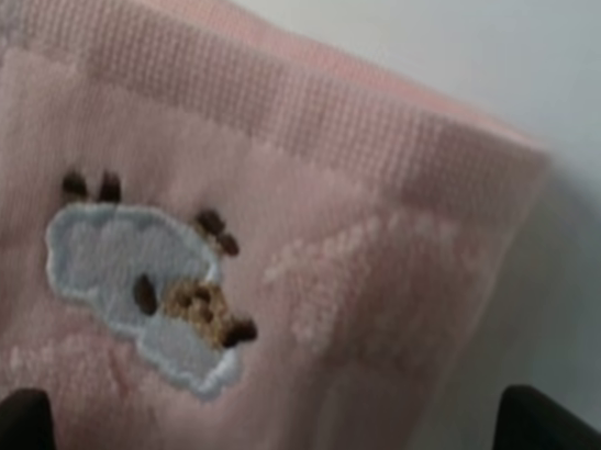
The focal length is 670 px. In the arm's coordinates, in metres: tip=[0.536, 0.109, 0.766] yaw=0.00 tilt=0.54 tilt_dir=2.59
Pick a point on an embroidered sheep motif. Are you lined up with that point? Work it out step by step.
Embroidered sheep motif: at (153, 294)
Spot straight below the gripper: (272, 399)
Error right in the image ~ -0.022 m
Error up in the image ~ 0.018 m
Image right, in the arm's axes = (cos(yaw), sin(yaw)) = (cos(0.00), sin(0.00)) = (1.000, 0.000)
Image up, in the arm's axes = (-sin(yaw), cos(yaw)) = (0.000, 1.000)
Move = error right * image right + error up * image up = -0.022 * (1.000, 0.000) + 0.018 * (0.000, 1.000) = (-0.022, 0.018) m
New position = tip + move = (0.536, 0.109) + (-0.022, 0.018) = (0.514, 0.127) m
Length of the move = sqrt((-0.022)**2 + 0.018**2) = 0.028 m
Lined up (within 0.02 m)? 0.028 >= 0.02, so no
